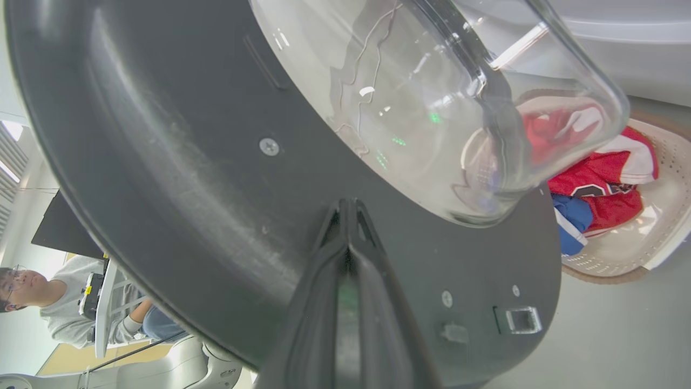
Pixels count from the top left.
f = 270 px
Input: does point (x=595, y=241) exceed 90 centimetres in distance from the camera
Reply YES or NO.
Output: NO.
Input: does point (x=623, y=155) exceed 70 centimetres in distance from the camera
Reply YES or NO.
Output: NO.
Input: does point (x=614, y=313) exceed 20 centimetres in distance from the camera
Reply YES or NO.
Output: YES.
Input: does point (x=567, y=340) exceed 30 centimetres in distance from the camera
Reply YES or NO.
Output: YES.
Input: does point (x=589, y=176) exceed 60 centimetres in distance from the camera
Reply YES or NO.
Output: NO.
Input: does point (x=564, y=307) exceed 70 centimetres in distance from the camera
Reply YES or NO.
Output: NO.
